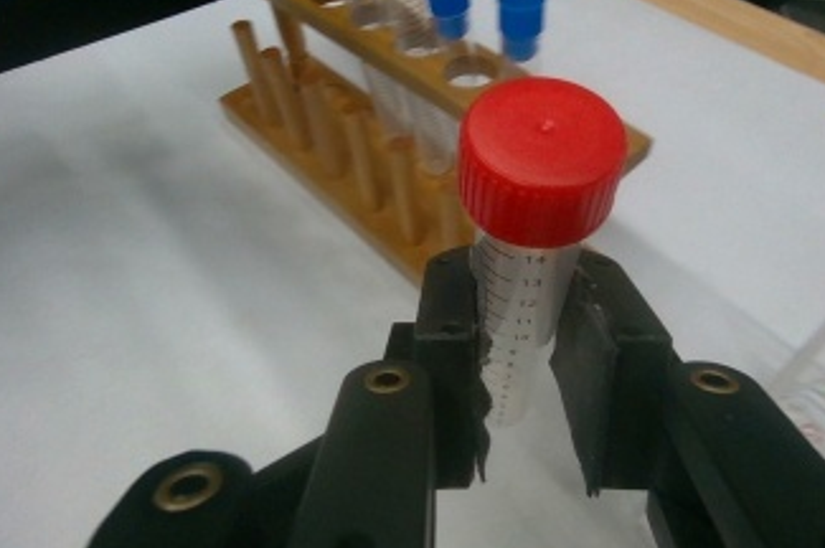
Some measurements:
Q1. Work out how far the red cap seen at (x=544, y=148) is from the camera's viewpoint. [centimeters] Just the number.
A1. 5.5

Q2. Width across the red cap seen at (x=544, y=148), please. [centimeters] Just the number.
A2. 1.6

